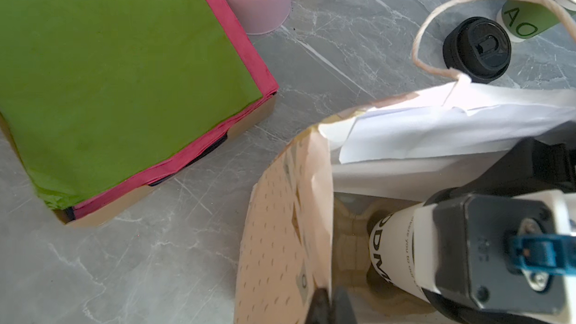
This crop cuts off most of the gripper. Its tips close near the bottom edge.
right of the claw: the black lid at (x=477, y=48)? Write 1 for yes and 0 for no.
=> 1
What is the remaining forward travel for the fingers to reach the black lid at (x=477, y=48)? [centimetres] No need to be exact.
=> That'd be 36 centimetres.
